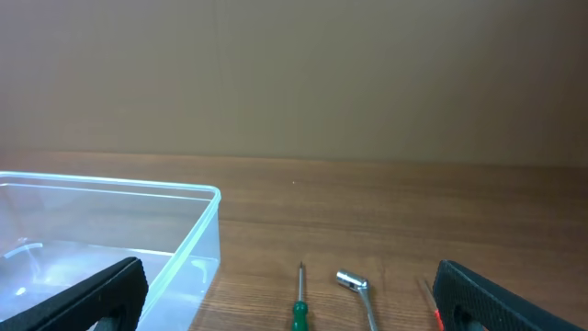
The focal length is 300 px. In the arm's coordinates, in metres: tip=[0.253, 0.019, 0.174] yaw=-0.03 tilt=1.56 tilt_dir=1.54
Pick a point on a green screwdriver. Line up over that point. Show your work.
Green screwdriver: pixel (300, 308)
Where the gripper would land: below the picture
Error right in the picture: about 0.007 m
Error up in the picture: about 0.131 m
Picture right, in the arm's axes = (cos(yaw), sin(yaw)) = (cos(-0.03), sin(-0.03)) = (1.000, -0.030)
Picture up, in the arm's axes = (-sin(yaw), cos(yaw)) = (0.030, 1.000)
Move = error right * picture right + error up * picture up = 0.007 * (1.000, -0.030) + 0.131 * (0.030, 1.000) = (0.011, 0.131) m
New position = tip + move = (0.253, 0.019) + (0.011, 0.131) = (0.264, 0.150) m
Length of the move = sqrt(0.011^2 + 0.131^2) = 0.131 m
Lined up before the move (within 0.02 m)? 0.131 >= 0.02, so no
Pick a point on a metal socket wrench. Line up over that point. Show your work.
Metal socket wrench: pixel (354, 281)
Where the gripper would land: below the picture
Error right in the picture: about 0.065 m
Error up in the picture: about 0.164 m
Picture right, in the arm's axes = (cos(yaw), sin(yaw)) = (cos(-0.03), sin(-0.03)) = (1.000, -0.030)
Picture up, in the arm's axes = (-sin(yaw), cos(yaw)) = (0.030, 1.000)
Move = error right * picture right + error up * picture up = 0.065 * (1.000, -0.030) + 0.164 * (0.030, 1.000) = (0.070, 0.162) m
New position = tip + move = (0.253, 0.019) + (0.070, 0.162) = (0.323, 0.181) m
Length of the move = sqrt(0.070^2 + 0.162^2) = 0.176 m
Lined up before the move (within 0.02 m)? 0.176 >= 0.02, so no
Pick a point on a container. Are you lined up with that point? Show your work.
Container: pixel (80, 222)
Where the gripper would land: below the picture
Error right in the picture: about -0.271 m
Error up in the picture: about 0.237 m
Picture right, in the arm's axes = (cos(yaw), sin(yaw)) = (cos(-0.03), sin(-0.03)) = (1.000, -0.030)
Picture up, in the arm's axes = (-sin(yaw), cos(yaw)) = (0.030, 1.000)
Move = error right * picture right + error up * picture up = -0.271 * (1.000, -0.030) + 0.237 * (0.030, 1.000) = (-0.264, 0.245) m
New position = tip + move = (0.253, 0.019) + (-0.264, 0.245) = (-0.011, 0.264) m
Length of the move = sqrt((-0.264)^2 + 0.245^2) = 0.360 m
Lined up (within 0.02 m)? 0.360 >= 0.02, so no
